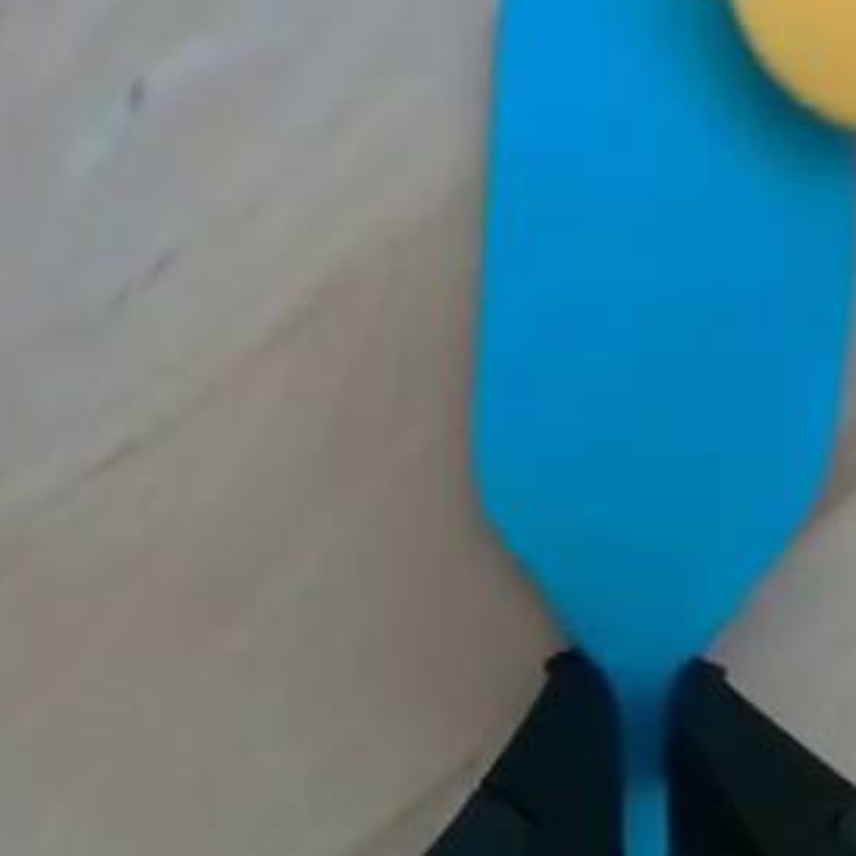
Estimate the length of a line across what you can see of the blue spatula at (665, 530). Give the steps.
Real size ≈ 3.1 cm
Edge pixels: (489, 521), (793, 537)
Apparent size = √((793 − 489)² + (537 − 521)²) = 304 px
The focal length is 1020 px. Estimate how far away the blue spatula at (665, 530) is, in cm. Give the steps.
Distance from the camera = focal length × real size ÷ apparent size = 1020 × 3.1 ÷ 304 = 10.4 cm
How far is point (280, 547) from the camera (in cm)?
10.1
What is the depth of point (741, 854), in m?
0.07
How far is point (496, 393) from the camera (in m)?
0.10
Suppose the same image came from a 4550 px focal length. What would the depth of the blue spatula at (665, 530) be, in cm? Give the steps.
Distance from the camera = focal length × real size ÷ apparent size = 4550 × 3.1 ÷ 304 = 46.4 cm
